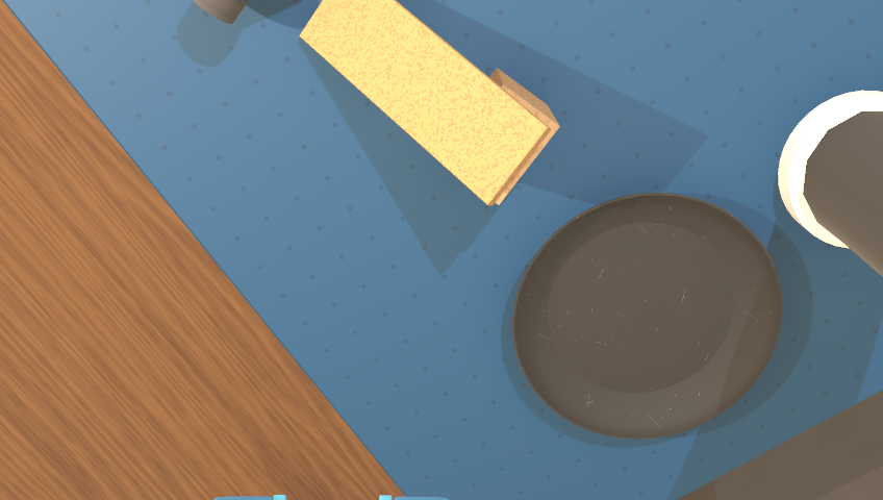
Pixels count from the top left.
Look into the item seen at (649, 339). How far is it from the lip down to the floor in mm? approx. 17 mm
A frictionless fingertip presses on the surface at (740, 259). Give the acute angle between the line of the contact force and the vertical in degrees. approx. 28°
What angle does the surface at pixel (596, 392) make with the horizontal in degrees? approx. 23°
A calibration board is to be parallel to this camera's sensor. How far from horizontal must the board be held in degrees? approx. 20°
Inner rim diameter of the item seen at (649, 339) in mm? approx. 159 mm
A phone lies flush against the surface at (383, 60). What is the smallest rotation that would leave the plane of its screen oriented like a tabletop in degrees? approx. 32°
